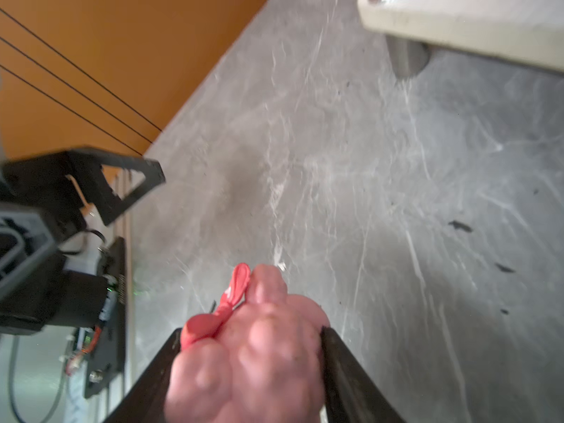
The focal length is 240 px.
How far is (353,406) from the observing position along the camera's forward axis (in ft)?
0.217

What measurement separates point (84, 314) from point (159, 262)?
0.102 metres

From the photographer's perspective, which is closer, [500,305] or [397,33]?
[500,305]

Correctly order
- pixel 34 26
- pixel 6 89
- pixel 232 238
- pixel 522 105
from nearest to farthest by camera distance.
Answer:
pixel 522 105 < pixel 232 238 < pixel 34 26 < pixel 6 89

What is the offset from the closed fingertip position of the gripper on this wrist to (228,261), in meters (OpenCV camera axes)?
(-0.041, -0.002, 0.135)

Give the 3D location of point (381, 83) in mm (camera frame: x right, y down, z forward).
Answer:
(84, -104, 215)

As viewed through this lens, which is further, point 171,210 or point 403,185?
point 171,210

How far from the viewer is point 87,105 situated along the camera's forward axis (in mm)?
412

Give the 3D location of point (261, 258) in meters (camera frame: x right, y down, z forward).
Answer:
(-0.019, 0.038, 0.211)

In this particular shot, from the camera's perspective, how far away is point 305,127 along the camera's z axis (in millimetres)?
243

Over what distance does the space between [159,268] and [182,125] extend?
0.836ft

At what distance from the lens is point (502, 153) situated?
15.1 cm

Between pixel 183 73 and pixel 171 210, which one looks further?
pixel 183 73

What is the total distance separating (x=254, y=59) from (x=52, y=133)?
41.8 cm

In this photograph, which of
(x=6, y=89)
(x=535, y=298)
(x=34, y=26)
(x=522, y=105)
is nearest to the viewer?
(x=535, y=298)

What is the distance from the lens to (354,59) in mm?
243

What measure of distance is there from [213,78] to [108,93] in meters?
0.210

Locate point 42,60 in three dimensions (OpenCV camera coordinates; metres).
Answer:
(-0.401, -0.238, 0.345)

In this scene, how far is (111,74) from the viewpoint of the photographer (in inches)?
15.82

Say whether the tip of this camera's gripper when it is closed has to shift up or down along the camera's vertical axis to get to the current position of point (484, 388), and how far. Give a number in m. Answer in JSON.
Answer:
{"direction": "down", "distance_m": 0.027}

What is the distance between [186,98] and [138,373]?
0.467 meters

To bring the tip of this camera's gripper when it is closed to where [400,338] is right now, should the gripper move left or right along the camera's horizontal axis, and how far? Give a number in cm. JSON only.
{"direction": "right", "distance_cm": 7.7}

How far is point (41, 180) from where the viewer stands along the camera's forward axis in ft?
0.495

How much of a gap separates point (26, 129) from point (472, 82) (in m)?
0.649

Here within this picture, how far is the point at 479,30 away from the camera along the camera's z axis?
119mm

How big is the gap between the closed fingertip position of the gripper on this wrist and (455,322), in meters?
0.107

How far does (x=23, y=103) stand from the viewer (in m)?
0.365
